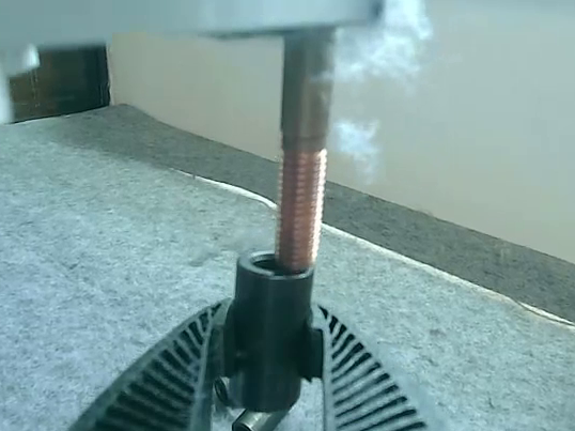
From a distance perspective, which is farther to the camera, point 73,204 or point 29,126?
point 29,126

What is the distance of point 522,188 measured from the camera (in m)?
0.44

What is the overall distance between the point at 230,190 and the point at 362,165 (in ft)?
0.49

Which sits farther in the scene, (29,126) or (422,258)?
(29,126)

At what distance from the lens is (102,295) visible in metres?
0.35

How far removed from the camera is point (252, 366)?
0.12m

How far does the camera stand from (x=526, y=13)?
15.65 inches

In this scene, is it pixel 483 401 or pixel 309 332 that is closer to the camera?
pixel 309 332

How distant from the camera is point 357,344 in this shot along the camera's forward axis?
0.11m

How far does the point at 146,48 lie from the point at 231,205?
327 millimetres

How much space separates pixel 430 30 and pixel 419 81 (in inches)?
1.83

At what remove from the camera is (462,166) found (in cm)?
47.1

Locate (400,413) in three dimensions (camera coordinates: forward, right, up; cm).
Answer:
(8.6, 2.0, -3.6)

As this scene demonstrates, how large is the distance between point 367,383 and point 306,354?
0.03 metres

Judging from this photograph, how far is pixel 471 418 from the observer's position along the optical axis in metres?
0.27

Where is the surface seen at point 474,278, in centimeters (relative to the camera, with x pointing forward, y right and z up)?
(40.1, 15.6, -5.3)

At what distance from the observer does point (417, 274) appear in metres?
0.40

